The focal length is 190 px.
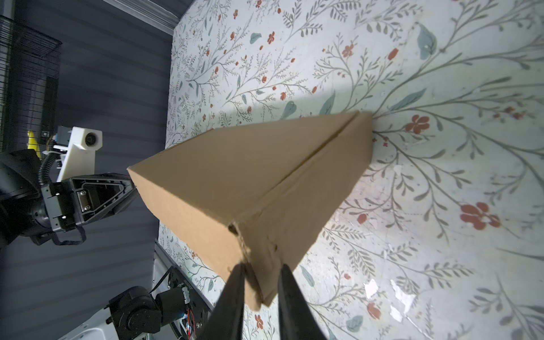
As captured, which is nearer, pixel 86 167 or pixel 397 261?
pixel 397 261

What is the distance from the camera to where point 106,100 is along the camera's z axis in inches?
23.25

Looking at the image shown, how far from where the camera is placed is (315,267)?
0.228 meters

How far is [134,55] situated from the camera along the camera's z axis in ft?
2.081

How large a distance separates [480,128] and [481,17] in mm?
77

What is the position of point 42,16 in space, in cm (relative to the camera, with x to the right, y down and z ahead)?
(-57.1, -36.3, 49.5)

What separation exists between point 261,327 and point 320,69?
35.0cm

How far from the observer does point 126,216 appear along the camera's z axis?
0.639 m

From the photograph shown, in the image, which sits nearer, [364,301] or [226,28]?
[364,301]

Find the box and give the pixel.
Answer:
(235, 176)

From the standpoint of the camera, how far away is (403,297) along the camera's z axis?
16.5 cm

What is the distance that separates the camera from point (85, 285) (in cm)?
57.4

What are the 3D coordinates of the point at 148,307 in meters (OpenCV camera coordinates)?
(-0.228, 0.271, 0.387)

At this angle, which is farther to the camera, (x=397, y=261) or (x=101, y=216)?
(x=101, y=216)

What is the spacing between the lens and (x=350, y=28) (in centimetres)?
21.4

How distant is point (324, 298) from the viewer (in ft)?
0.713

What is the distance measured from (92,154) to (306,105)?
1.161 feet

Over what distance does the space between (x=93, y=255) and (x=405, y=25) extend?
85.6 cm
